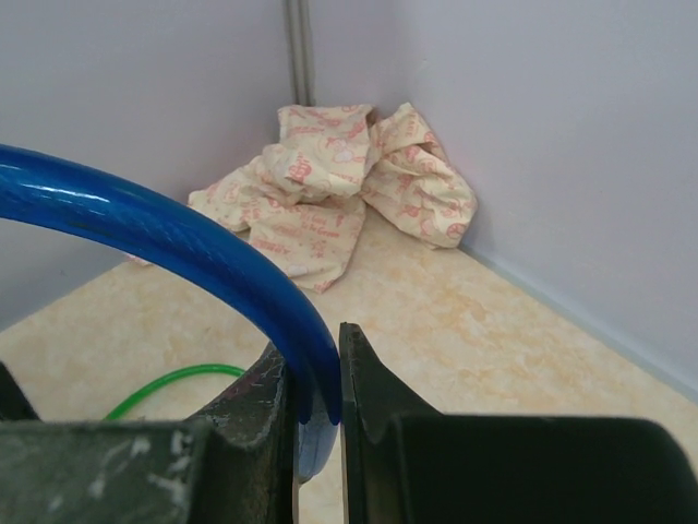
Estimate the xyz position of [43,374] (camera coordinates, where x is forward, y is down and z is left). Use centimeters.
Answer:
(63.1, 15.5, 41.9)

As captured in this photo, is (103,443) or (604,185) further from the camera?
(604,185)

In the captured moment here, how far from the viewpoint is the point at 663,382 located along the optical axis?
622mm

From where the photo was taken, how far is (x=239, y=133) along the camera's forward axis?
0.858 meters

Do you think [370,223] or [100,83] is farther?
[370,223]

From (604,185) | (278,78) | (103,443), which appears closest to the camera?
(103,443)

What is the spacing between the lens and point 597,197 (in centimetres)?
58.8

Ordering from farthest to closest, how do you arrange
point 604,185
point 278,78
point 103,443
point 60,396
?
point 278,78
point 60,396
point 604,185
point 103,443

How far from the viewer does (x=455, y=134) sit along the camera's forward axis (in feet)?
2.310

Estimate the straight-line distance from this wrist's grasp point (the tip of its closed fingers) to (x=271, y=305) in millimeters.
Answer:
57

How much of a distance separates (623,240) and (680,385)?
21.1cm

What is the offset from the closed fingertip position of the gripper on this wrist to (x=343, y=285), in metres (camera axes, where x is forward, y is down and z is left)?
(0.582, 0.015, 0.003)

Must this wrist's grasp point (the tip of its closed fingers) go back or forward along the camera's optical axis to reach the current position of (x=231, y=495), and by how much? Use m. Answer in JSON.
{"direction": "back", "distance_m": 0.112}

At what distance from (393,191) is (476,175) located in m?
0.149

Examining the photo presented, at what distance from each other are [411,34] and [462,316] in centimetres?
40.9

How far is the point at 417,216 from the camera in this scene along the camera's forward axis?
77.1cm

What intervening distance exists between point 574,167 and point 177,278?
59.2 cm

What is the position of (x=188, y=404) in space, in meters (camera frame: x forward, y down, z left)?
(0.603, 0.184, 0.208)

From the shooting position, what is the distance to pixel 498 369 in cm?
63.4

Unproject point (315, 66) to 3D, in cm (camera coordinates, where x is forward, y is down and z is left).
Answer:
(85.6, -35.6, 6.1)

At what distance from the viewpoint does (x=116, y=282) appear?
739 millimetres

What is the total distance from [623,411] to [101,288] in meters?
0.761

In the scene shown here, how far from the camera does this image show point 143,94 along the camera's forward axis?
2.279ft

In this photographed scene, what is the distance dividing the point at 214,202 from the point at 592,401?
62.7cm

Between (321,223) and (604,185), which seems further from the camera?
(321,223)

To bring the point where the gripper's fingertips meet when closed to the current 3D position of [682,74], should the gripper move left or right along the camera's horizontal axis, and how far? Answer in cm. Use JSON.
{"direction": "right", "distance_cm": 33.0}

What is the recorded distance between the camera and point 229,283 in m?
0.088
